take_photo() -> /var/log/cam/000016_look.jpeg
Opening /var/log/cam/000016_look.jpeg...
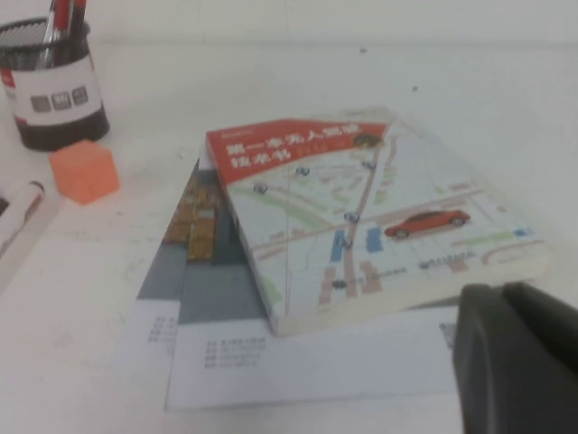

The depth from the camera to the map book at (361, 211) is 0.379 m.
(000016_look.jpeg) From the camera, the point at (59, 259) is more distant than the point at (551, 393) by 0.300 m.
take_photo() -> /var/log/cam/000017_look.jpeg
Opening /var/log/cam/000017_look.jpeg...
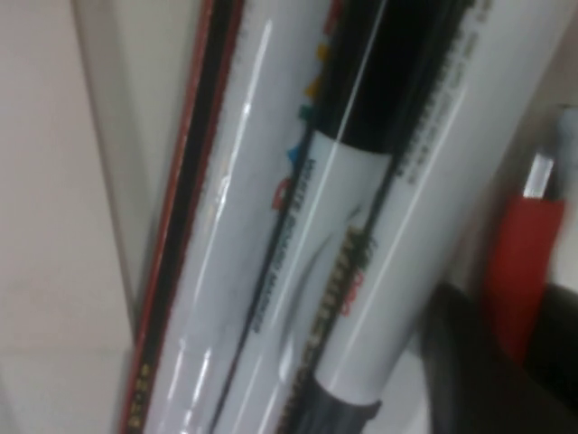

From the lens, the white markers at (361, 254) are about 0.097 m away.
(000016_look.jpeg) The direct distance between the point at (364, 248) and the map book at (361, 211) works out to 0.042 m.
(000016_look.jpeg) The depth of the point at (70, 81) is 0.486 m.
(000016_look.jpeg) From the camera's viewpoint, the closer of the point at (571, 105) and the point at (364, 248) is the point at (364, 248).
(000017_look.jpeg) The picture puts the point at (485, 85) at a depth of 0.080 m.
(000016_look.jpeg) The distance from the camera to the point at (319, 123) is 0.507 m.
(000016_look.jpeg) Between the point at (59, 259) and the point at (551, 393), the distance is 0.355 m.
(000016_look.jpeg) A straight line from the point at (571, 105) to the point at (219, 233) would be 0.396 m long.
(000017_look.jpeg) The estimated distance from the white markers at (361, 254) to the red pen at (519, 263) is 0.036 m.
